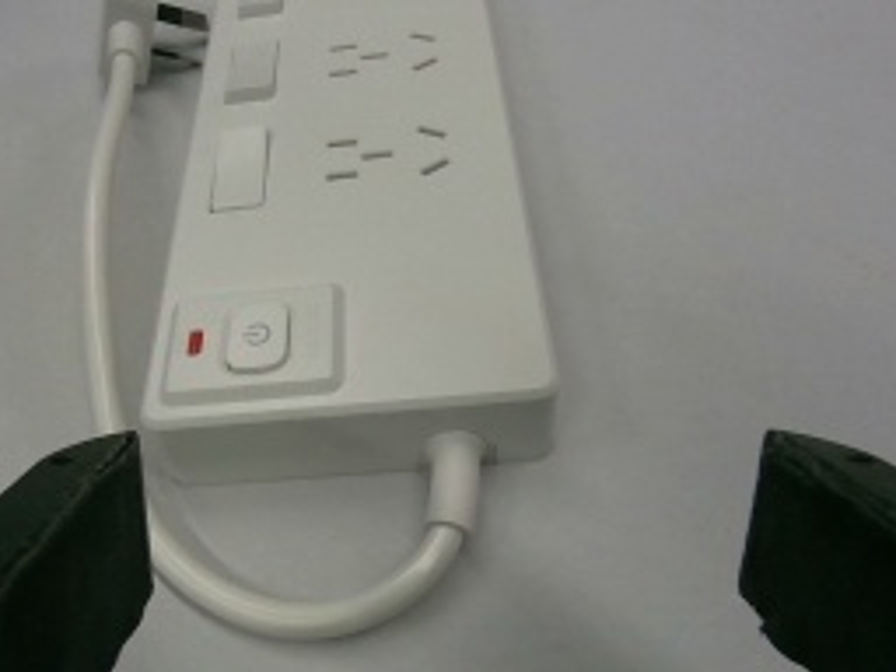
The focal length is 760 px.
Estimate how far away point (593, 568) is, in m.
0.153
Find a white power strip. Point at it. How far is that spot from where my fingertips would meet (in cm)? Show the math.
Where the fingertips would meet: pixel (436, 463), depth ≈ 11.2 cm
White power strip: pixel (355, 327), depth ≈ 16.3 cm
Ahead = object depth − fingertip depth = 16.3 − 11.2 = 5.1 cm
Right of the fingertips ≈ -1.3 cm
Down from the fingertips ≈ -2.6 cm
Total distance = √(ahead² + right² + down²) = √(5.1² + (-1.3)² + (-2.6)²) = 5.9 cm
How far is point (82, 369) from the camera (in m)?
0.198
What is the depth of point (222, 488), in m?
0.174
